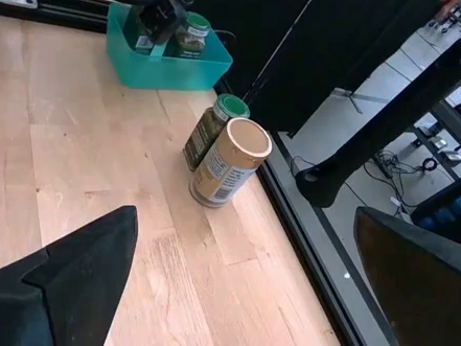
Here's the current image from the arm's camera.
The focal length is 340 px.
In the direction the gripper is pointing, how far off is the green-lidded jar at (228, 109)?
Close to 12.0 in.
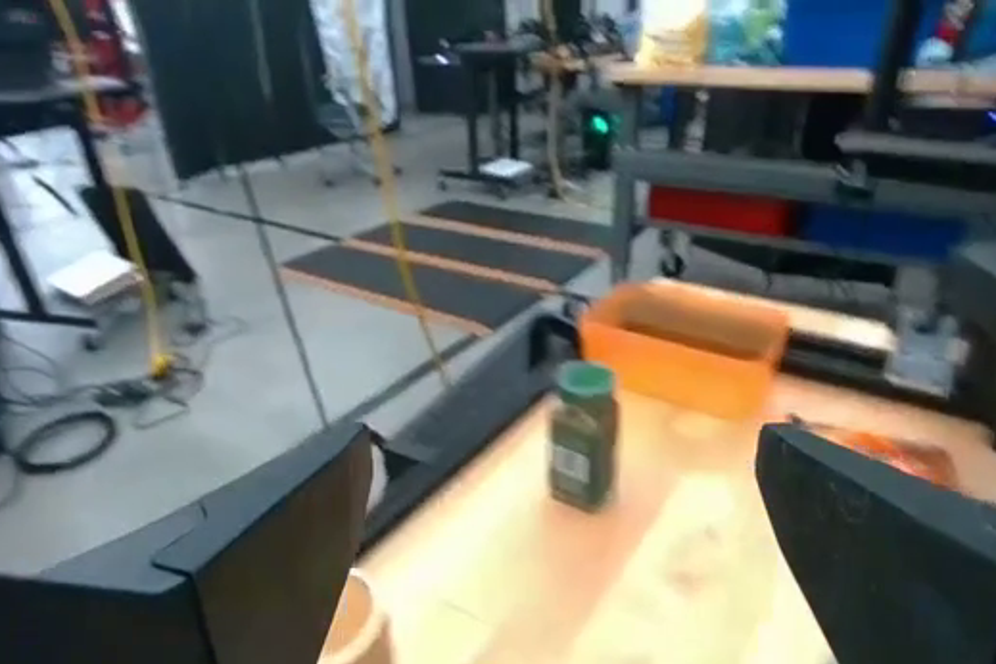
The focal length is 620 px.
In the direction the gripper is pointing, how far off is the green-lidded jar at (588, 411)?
Close to 12.0 in.
